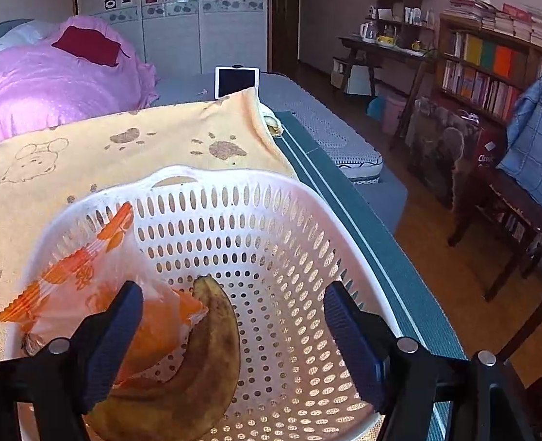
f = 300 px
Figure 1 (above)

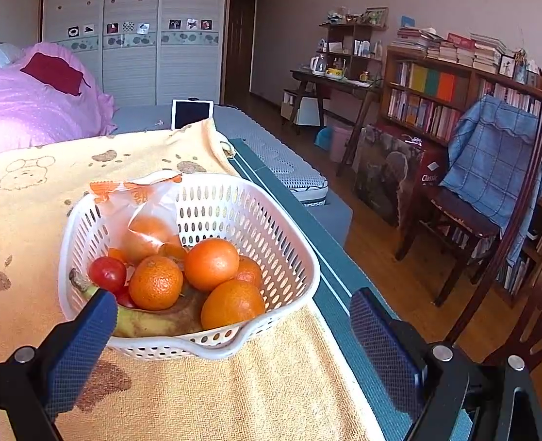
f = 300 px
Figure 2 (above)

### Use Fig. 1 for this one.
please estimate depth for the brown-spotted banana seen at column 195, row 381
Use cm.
12.3

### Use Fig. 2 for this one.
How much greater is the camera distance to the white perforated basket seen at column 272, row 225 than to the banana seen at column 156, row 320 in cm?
8.1

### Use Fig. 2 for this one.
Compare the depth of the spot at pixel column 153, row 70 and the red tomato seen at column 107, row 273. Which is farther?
spot at pixel column 153, row 70

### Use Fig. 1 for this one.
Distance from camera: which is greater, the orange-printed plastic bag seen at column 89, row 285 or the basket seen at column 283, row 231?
basket

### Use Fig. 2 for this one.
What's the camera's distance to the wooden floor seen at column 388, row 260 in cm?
151.1

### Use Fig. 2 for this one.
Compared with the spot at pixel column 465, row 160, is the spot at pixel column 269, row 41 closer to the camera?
Nope

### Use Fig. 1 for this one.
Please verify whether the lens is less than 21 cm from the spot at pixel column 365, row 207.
Nope

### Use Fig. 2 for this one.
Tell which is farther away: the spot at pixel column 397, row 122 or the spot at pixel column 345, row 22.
spot at pixel column 345, row 22

